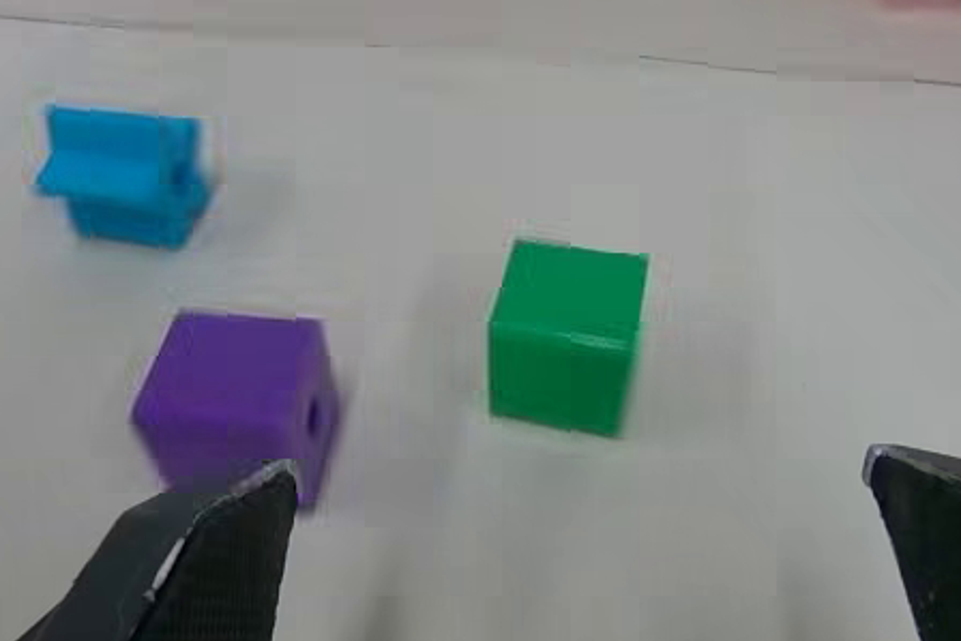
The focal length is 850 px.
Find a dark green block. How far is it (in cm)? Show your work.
Pixel: (567, 311)
Endpoints: (551, 425), (575, 246)
Apparent size = sqrt((575 - 551)^2 + (425 - 246)^2) = 181 px
True size ≈ 3.9 cm
Distance = focal length * true size / apparent size = 850 * 3.9 / 181 = 18.3 cm
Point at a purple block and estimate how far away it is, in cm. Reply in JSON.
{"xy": [237, 393], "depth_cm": 15.3}
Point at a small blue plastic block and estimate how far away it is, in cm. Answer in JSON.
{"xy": [127, 179], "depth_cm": 21.0}
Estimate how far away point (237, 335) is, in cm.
16.2
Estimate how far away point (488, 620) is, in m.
0.162
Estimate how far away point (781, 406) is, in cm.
19.4
